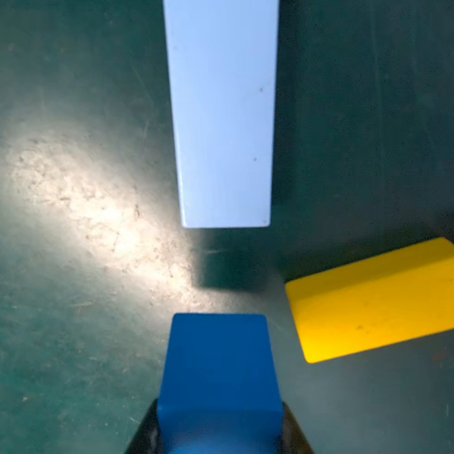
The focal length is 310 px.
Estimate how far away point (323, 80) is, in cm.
9.5
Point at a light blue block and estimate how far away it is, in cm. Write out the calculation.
Pixel: (221, 20)
Edge pixels: (171, 105), (274, 105)
Size in the image = 274 - 171 = 103 px
True size ≈ 2.8 cm
Depth = focal length × true size / size in the image = 310 × 2.8 / 103 = 8.4 cm
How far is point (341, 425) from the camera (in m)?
0.152
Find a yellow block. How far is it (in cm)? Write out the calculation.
Pixel: (384, 300)
Edge pixels: (371, 257), (395, 343)
Size in the image = √((395 - 371)² + (343 - 257)²) = 89 px
True size ≈ 3.0 cm
Depth = focal length × true size / size in the image = 310 × 3.0 / 89 = 10.4 cm
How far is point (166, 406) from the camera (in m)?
0.072
